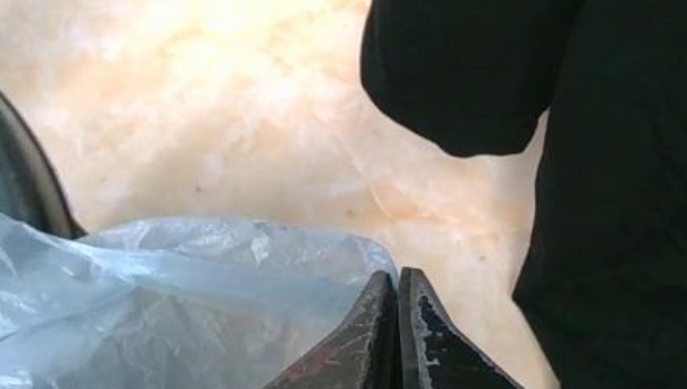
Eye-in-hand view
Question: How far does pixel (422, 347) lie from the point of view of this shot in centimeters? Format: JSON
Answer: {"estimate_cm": 9.7}

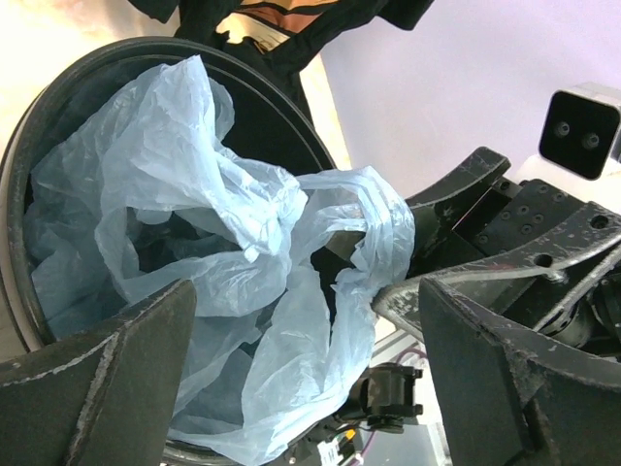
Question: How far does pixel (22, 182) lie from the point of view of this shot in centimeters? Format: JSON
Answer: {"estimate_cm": 15.7}

